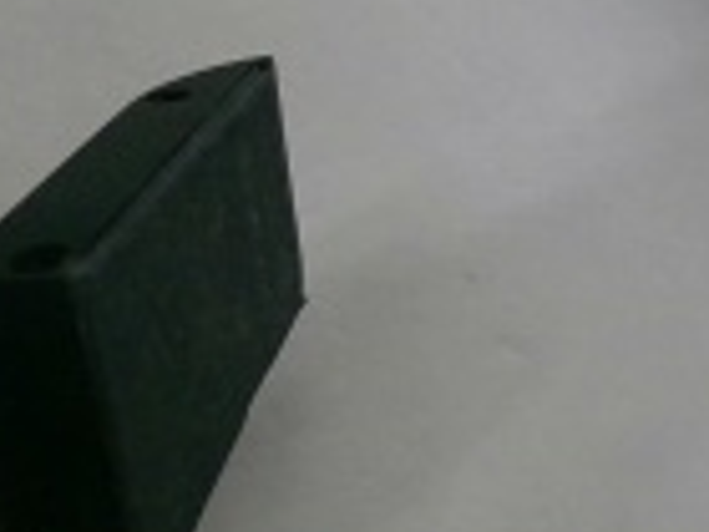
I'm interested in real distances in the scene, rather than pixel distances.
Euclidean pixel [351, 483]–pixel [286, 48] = 5.4 cm
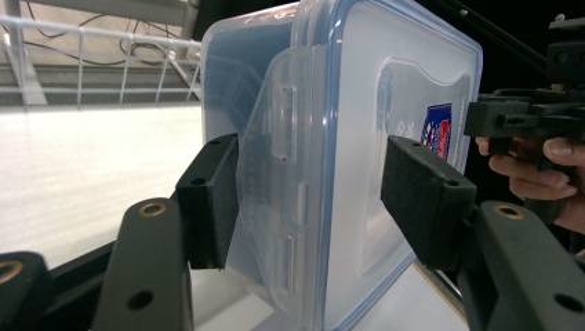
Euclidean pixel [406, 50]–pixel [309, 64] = 7.0 cm
